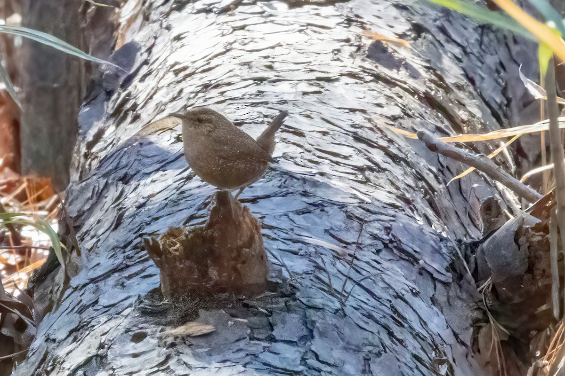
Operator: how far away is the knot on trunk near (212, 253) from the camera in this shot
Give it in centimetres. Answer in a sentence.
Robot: From the viewpoint of this photo, the knot on trunk near (212, 253) is 54.8 cm away.
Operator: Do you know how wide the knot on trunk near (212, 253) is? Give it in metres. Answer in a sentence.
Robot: In reality, the knot on trunk near (212, 253) is 0.073 m wide.
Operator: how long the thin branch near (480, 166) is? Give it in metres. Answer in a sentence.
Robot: The longest measurement of the thin branch near (480, 166) is around 0.097 m.
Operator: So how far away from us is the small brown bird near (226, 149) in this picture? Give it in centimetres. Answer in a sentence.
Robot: From the viewpoint of this photo, the small brown bird near (226, 149) is 58.7 cm away.
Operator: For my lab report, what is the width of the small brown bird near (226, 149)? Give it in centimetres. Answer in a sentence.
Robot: Side to side, the width of the small brown bird near (226, 149) is about 4.6 cm.
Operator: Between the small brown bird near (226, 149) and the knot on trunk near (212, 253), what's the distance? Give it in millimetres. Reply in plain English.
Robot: Straight-line distance, the small brown bird near (226, 149) to the knot on trunk near (212, 253): 83 mm.
